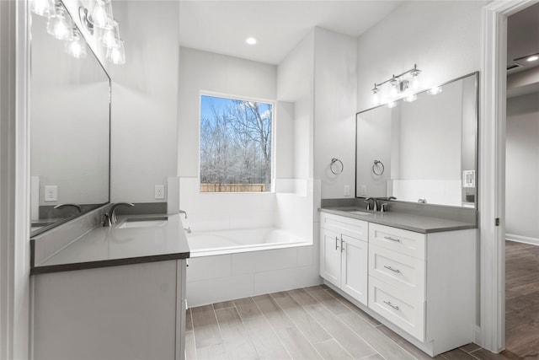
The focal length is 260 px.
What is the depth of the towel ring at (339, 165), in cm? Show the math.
Opposite edges: (336, 157), (336, 175)
Physical span: about 20.6 cm
Apparent span = 175 - 157 = 18 px
Depth = focal length * physical span / apparent span = 260 * 20.6 / 18 = 297.6 cm
